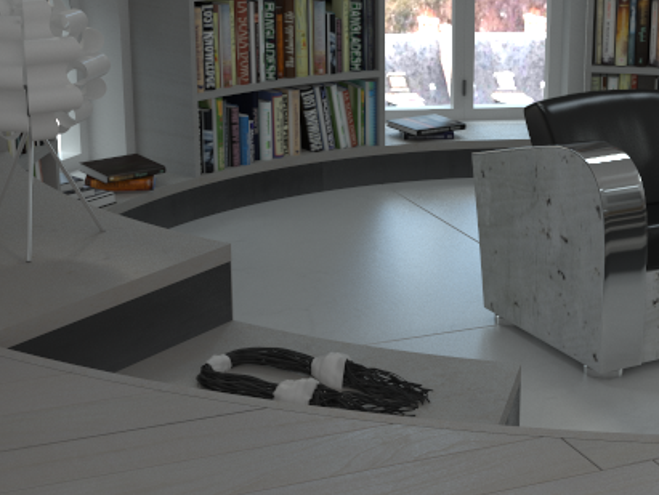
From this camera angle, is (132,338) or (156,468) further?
(132,338)

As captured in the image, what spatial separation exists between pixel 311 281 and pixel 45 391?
2746mm

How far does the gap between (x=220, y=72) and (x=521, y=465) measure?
13.1 feet

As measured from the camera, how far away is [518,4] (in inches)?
1298

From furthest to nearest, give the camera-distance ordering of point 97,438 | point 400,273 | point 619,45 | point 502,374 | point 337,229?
1. point 619,45
2. point 337,229
3. point 400,273
4. point 502,374
5. point 97,438

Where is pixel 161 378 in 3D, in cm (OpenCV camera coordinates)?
(-32, 25, 279)

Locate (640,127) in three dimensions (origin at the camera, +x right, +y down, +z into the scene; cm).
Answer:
(101, -39, 455)

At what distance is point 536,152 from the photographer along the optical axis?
13.8ft

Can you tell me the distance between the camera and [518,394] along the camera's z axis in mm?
2829

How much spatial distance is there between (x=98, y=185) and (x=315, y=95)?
1.09 meters

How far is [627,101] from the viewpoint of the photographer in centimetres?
458

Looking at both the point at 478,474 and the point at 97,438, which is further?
the point at 97,438

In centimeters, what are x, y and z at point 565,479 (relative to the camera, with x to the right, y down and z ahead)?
(33, 32, 196)

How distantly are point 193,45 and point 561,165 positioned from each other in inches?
79.2

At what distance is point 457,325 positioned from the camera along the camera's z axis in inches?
179

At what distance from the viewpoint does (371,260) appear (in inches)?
206

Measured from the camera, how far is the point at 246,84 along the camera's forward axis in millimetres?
5854

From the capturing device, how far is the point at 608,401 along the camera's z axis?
3947 mm

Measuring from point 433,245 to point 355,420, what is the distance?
326cm

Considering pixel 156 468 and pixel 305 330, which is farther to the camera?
pixel 305 330

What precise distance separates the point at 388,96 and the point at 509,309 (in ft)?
93.3

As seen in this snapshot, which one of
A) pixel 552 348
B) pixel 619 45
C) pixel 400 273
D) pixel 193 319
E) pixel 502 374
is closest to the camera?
pixel 502 374

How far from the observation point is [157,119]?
5.80 metres
